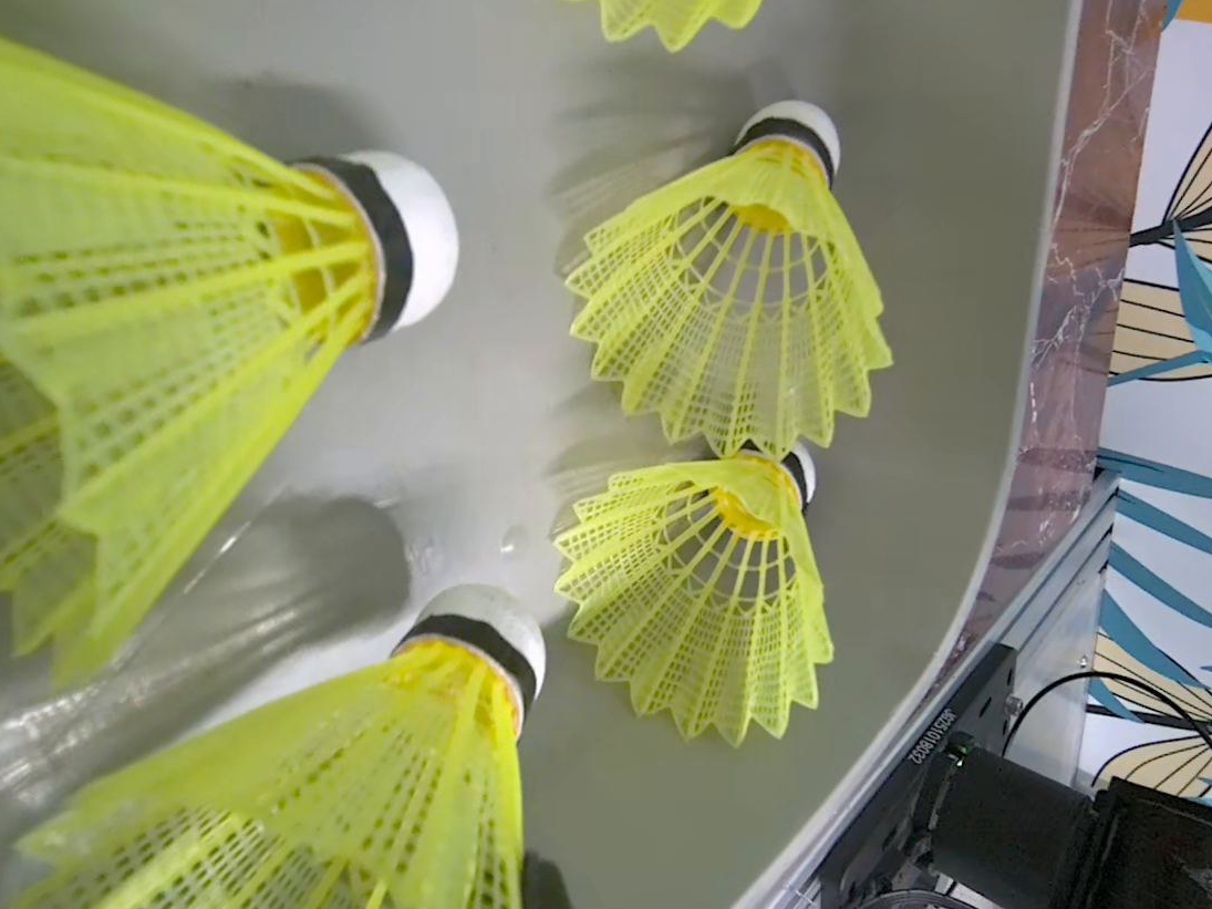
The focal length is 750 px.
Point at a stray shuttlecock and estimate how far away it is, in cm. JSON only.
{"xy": [689, 580], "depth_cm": 19.8}
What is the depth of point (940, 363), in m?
0.201
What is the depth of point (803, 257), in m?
0.143
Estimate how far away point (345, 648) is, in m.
0.147
